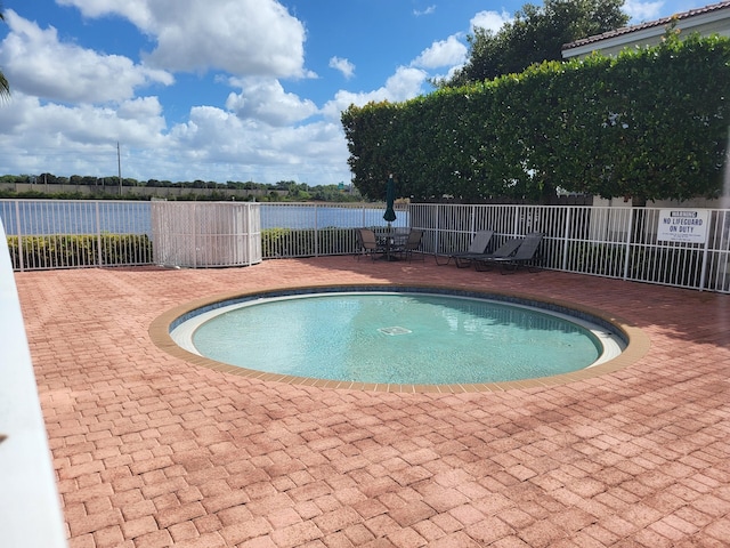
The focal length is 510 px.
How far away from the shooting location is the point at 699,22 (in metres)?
15.2

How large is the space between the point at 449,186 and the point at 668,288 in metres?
7.93

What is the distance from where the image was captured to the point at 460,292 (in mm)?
11234

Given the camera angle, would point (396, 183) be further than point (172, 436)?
Yes

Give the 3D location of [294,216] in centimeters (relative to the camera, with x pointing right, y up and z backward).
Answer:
(-231, 190, -1678)

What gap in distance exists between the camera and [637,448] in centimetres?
394

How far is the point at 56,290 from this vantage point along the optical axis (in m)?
10.3

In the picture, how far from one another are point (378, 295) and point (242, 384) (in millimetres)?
6518

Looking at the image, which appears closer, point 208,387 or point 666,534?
point 666,534

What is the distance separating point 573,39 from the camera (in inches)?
926

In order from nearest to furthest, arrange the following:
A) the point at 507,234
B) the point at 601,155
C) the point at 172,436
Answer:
1. the point at 172,436
2. the point at 601,155
3. the point at 507,234

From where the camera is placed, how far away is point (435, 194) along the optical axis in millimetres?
18359

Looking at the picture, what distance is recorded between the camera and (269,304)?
10445mm

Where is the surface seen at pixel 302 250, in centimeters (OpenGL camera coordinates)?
(-209, 78, -1706)

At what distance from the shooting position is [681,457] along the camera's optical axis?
3807 mm

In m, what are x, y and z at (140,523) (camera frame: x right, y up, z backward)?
(-1.29, -1.43, -2.92)

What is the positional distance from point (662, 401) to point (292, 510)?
3769 mm

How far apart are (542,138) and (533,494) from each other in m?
13.1

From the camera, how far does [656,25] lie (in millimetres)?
16078

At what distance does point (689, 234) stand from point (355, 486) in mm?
10576

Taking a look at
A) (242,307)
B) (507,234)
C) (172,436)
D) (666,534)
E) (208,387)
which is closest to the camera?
(666,534)

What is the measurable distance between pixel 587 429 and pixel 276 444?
2567mm

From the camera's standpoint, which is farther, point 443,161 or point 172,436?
point 443,161
